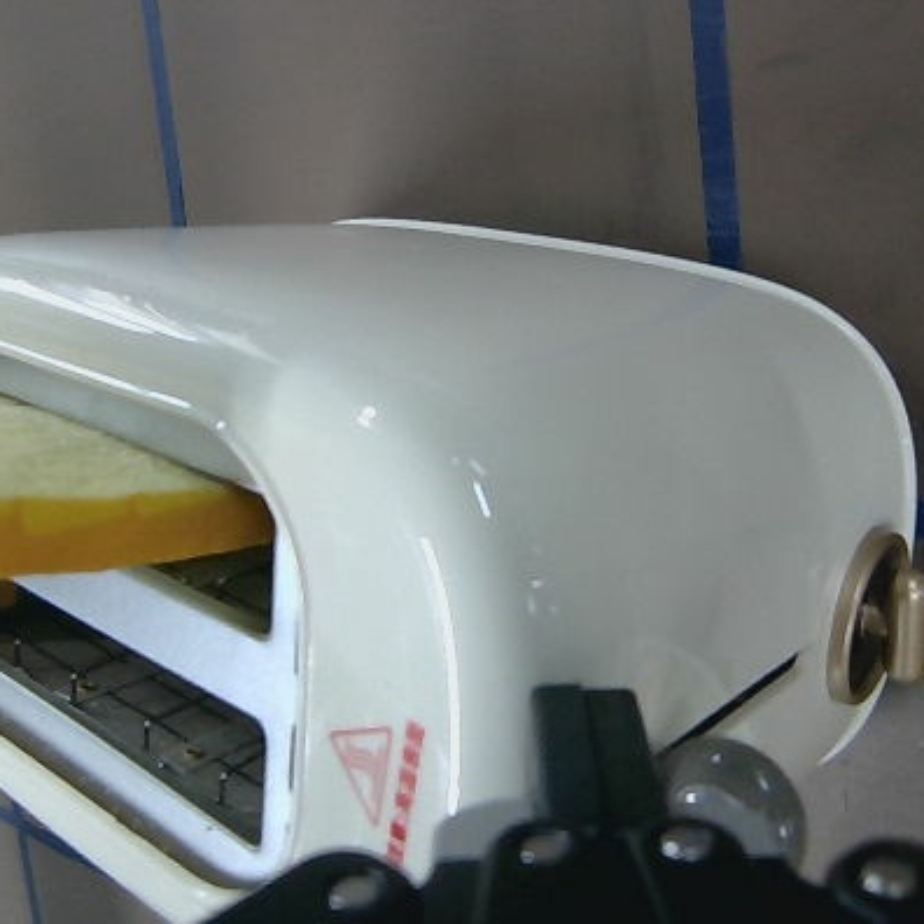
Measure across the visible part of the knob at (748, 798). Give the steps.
Actual size ~ 2.2 cm
Endpoints: (670, 755), (806, 830)
Size in the image = sqrt((806 - 670)**2 + (830 - 755)**2) = 155 px
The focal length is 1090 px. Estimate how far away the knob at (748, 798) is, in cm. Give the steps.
Depth = focal length * actual size / size in the image = 1090 * 2.2 / 155 = 15.5 cm
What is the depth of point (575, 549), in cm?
16.5
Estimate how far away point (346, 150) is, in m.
0.379
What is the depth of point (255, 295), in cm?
19.6
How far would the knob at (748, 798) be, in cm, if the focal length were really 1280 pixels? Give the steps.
Depth = focal length * actual size / size in the image = 1280 * 2.2 / 155 = 18.2 cm
